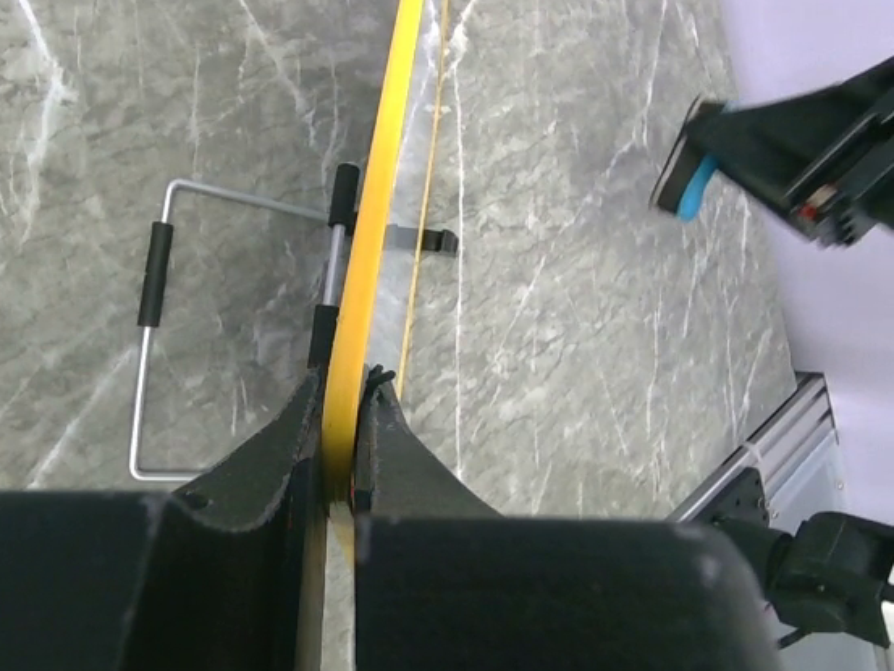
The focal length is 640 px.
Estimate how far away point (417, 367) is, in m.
0.408
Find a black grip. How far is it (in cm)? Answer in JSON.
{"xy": [152, 298], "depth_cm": 31.5}
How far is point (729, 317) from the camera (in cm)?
62.5
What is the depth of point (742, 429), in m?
0.635
